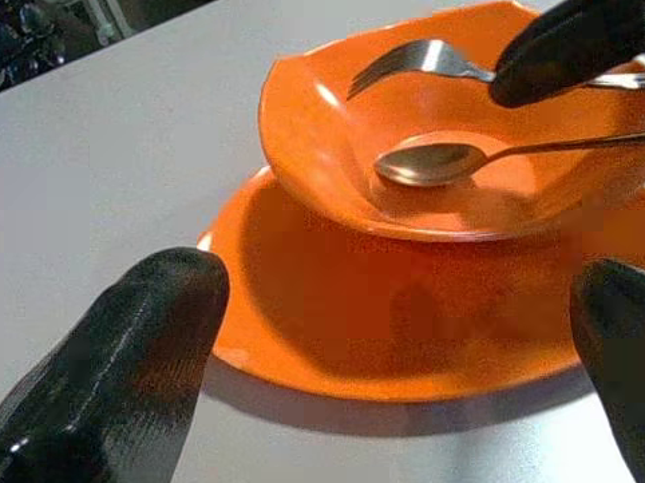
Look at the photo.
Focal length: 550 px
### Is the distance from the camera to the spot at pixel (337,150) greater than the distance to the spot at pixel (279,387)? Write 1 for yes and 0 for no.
1

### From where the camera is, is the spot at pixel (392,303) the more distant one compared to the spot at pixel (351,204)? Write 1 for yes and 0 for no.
0

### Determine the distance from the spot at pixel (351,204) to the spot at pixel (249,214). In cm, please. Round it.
6 cm or so.

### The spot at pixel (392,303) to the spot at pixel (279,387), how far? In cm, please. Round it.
Roughly 5 cm in a straight line.

